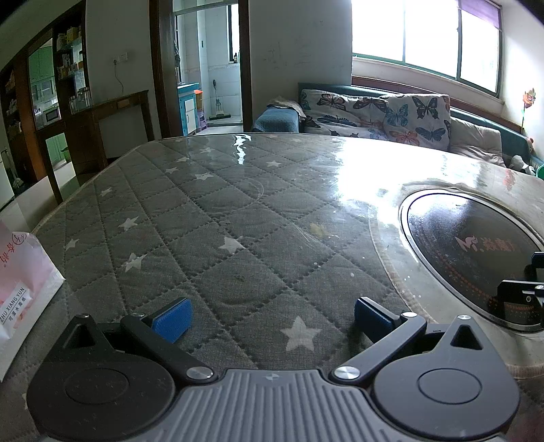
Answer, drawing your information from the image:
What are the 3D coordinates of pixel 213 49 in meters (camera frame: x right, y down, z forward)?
(-1.014, -3.179, 3.281)

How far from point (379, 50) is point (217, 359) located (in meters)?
3.010

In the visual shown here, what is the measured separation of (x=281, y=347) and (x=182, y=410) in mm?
106

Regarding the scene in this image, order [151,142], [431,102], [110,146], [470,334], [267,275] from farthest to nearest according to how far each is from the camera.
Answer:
[110,146]
[431,102]
[151,142]
[267,275]
[470,334]

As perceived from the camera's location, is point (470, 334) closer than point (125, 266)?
Yes

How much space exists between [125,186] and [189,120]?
3096 mm

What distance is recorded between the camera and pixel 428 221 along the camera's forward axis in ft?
0.846

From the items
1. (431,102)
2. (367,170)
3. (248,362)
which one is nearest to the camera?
(248,362)

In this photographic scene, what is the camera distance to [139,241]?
0.233 metres

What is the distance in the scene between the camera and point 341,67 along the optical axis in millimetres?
1612

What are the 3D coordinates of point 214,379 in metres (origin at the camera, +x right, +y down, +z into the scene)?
(-0.017, 0.039, 0.062)

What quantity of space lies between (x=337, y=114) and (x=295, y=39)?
741 mm

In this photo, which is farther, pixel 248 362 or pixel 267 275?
pixel 267 275

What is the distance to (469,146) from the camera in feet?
4.780

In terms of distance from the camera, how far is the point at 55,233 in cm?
25.2

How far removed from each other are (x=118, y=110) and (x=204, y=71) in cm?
269.2

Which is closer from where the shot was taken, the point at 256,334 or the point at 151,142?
the point at 256,334

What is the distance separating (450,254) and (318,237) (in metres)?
0.140

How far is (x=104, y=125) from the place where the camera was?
1.961 meters

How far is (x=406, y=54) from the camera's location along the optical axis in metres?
1.924

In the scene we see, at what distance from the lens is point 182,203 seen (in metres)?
0.289

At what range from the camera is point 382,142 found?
0.495 meters

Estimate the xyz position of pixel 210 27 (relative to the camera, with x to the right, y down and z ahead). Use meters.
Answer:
(-1.063, -3.563, 3.046)
